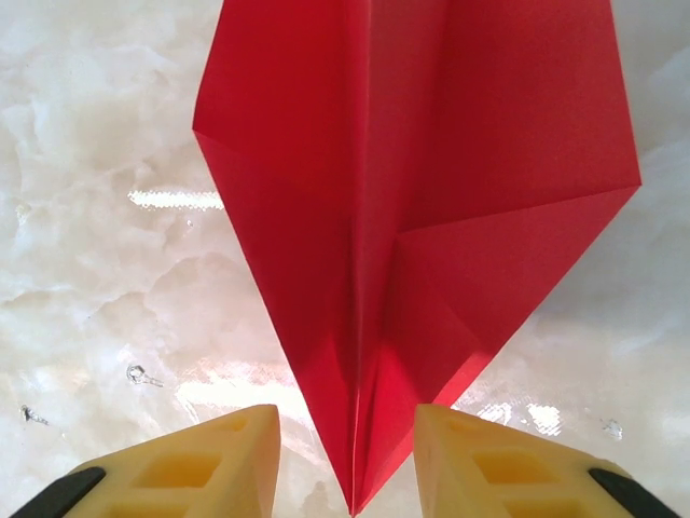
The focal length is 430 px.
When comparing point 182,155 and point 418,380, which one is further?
point 182,155

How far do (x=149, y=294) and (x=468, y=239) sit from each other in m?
0.10

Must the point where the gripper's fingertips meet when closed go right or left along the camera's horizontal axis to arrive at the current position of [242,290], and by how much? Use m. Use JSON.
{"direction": "left", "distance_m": 0.033}

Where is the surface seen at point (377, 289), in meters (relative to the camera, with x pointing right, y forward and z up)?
(0.008, 0.099, -0.006)

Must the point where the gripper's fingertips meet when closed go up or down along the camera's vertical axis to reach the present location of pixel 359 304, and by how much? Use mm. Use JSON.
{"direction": "up", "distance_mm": 26}

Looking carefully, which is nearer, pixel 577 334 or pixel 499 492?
pixel 499 492

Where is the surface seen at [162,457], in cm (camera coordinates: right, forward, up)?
(-3.0, 6.9, -3.2)

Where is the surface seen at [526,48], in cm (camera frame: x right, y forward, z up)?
(4.1, 9.6, 4.9)

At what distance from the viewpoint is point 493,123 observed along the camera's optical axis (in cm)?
9.7

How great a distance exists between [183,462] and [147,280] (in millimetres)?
82

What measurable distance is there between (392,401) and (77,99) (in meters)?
0.13

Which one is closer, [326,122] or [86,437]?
[326,122]

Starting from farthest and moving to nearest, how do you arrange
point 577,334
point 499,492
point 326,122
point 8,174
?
point 8,174
point 577,334
point 326,122
point 499,492

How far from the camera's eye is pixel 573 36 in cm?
9.6

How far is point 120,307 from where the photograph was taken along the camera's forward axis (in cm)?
14.2

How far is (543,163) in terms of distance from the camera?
95mm

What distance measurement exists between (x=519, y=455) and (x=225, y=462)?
48mm

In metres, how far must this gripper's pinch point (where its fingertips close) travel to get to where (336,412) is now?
0.01

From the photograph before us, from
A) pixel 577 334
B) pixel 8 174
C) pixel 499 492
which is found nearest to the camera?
pixel 499 492

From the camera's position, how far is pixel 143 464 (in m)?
0.07

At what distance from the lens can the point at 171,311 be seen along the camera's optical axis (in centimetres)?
13.8

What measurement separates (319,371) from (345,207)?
0.04m

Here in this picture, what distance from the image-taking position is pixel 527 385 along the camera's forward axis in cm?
12.3

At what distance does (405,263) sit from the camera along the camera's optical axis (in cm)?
9.9

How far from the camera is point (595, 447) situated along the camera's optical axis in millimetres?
123

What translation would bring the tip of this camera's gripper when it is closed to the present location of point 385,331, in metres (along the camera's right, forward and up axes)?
(0.009, 0.009, 0.019)

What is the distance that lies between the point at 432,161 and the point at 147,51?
0.296 ft
